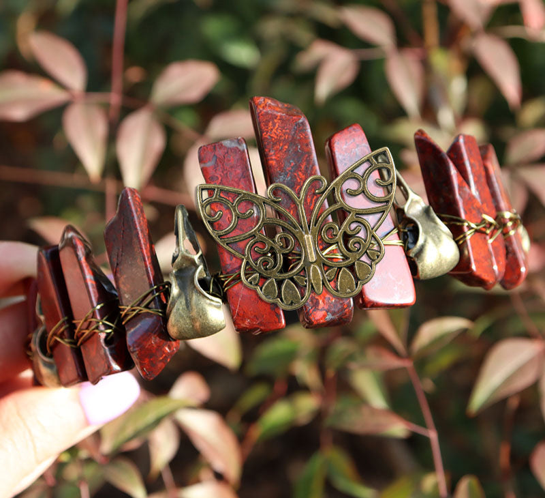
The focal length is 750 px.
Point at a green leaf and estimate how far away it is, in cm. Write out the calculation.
Pixel: (137, 422)
Edges: (100, 444), (182, 400)
Size in the image = sqrt((182 - 100)^2 + (444 - 400)^2) = 93 px
Physical size ≈ 3.2 cm
Depth = focal length * physical size / size in the image = 750 * 3.2 / 93 = 25.8 cm
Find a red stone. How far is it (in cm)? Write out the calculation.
Pixel: (293, 172)
Edges: (272, 99), (330, 324)
Size in the image = sqrt((330 - 272)^2 + (324 - 99)^2) = 232 px
Physical size ≈ 7.0 cm
Depth = focal length * physical size / size in the image = 750 * 7.0 / 232 = 22.6 cm
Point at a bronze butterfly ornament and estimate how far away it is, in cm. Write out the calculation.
Pixel: (303, 236)
Edges: (223, 247), (387, 214)
Size in the image = sqrt((387 - 223)^2 + (247 - 214)^2) = 167 px
Physical size ≈ 5.1 cm
Depth = focal length * physical size / size in the image = 750 * 5.1 / 167 = 22.9 cm
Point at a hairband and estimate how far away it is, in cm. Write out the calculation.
Pixel: (275, 247)
Edges: (33, 315), (500, 185)
Size in the image = sqrt((500 - 33)^2 + (315 - 185)^2) = 485 px
Physical size ≈ 14.6 cm
Depth = focal length * physical size / size in the image = 750 * 14.6 / 485 = 22.6 cm
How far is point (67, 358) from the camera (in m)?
0.241
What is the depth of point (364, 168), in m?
0.231
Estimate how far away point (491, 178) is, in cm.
25.8
